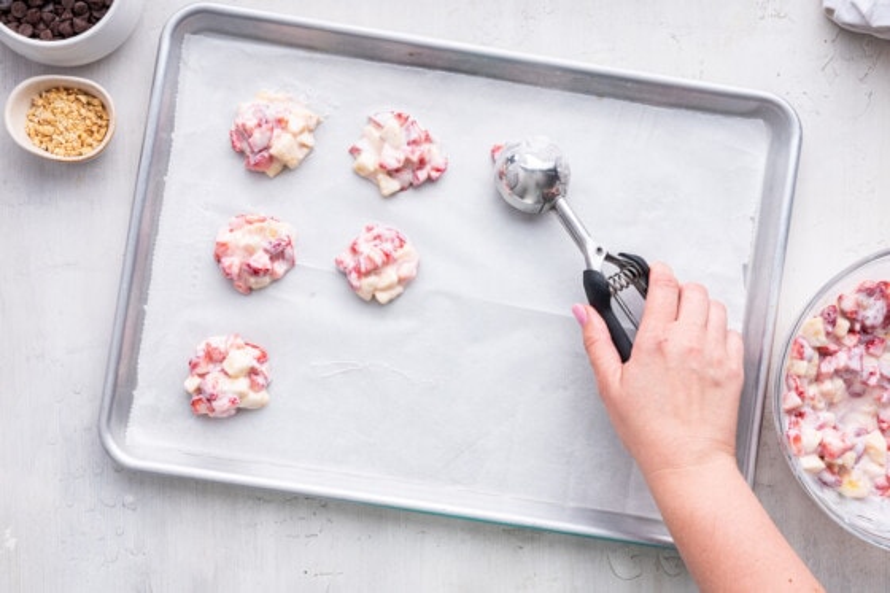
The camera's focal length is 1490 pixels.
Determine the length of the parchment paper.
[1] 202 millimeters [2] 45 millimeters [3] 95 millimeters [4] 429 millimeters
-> 4
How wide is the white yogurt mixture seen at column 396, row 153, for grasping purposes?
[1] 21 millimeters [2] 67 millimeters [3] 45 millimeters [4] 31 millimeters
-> 2
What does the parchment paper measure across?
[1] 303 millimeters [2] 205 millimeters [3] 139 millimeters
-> 1
